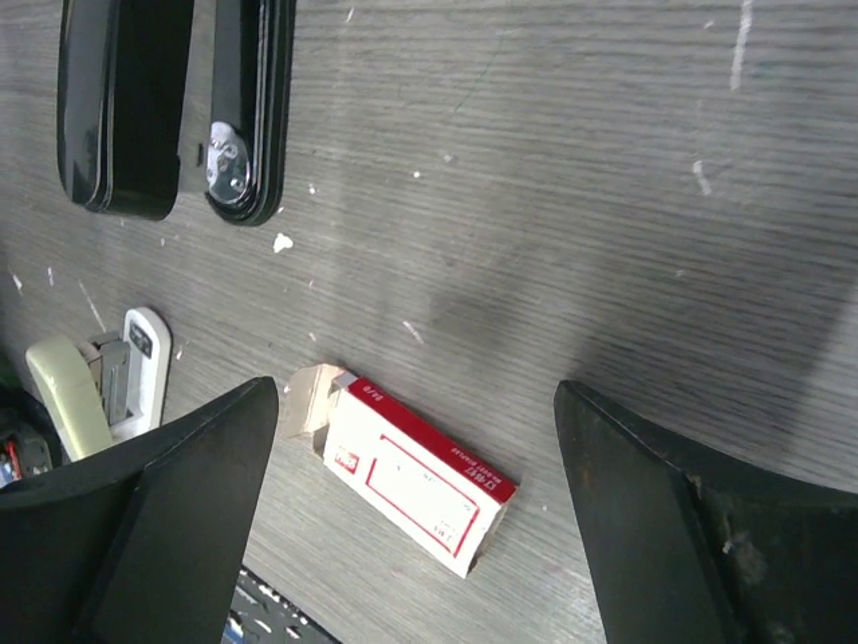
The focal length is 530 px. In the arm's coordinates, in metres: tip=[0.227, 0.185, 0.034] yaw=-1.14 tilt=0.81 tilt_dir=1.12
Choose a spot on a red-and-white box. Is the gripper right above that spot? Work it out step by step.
Red-and-white box: pixel (418, 476)
Where the gripper would land: (459, 365)
Offset right in the picture ~ -0.009 m
Offset up in the picture ~ -0.040 m
Picture right, in the arm's axes = (cos(yaw), sin(yaw)) = (cos(-1.14), sin(-1.14)) = (0.418, -0.909)
Picture up, in the arm's axes = (-sin(yaw), cos(yaw)) = (0.909, 0.418)
Move = offset right * picture right + offset up * picture up = -0.009 * (0.418, -0.909) + (-0.040) * (0.909, 0.418) = (-0.040, -0.009) m
Goal = tip + move = (0.227, 0.185) + (-0.040, -0.009) = (0.187, 0.176) m
Distance to move = sqrt((-0.040)**2 + (-0.009)**2) = 0.041 m
Lined up (within 0.02 m)? 0.041 >= 0.02, so no
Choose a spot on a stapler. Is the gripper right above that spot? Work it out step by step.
Stapler: pixel (102, 385)
Where the gripper would land: (459, 365)
Offset right in the picture ~ -0.182 m
Offset up in the picture ~ -0.039 m
Picture right, in the arm's axes = (cos(yaw), sin(yaw)) = (cos(-1.14), sin(-1.14)) = (0.418, -0.909)
Picture up, in the arm's axes = (-sin(yaw), cos(yaw)) = (0.909, 0.418)
Move = offset right * picture right + offset up * picture up = -0.182 * (0.418, -0.909) + (-0.039) * (0.909, 0.418) = (-0.112, 0.149) m
Goal = tip + move = (0.227, 0.185) + (-0.112, 0.149) = (0.115, 0.334) m
Distance to move = sqrt((-0.112)**2 + 0.149**2) = 0.186 m
Lined up (within 0.02 m)? 0.186 >= 0.02, so no
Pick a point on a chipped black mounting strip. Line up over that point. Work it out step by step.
Chipped black mounting strip: pixel (263, 616)
Where the gripper would land: (459, 365)
Offset right in the picture ~ -0.128 m
Offset up in the picture ~ -0.179 m
Picture right, in the arm's axes = (cos(yaw), sin(yaw)) = (cos(-1.14), sin(-1.14)) = (0.418, -0.909)
Picture up, in the arm's axes = (-sin(yaw), cos(yaw)) = (0.909, 0.418)
Move = offset right * picture right + offset up * picture up = -0.128 * (0.418, -0.909) + (-0.179) * (0.909, 0.418) = (-0.216, 0.042) m
Goal = tip + move = (0.227, 0.185) + (-0.216, 0.042) = (0.011, 0.227) m
Distance to move = sqrt((-0.216)**2 + 0.042**2) = 0.220 m
Lined up already (within 0.02 m)? 0.220 >= 0.02, so no
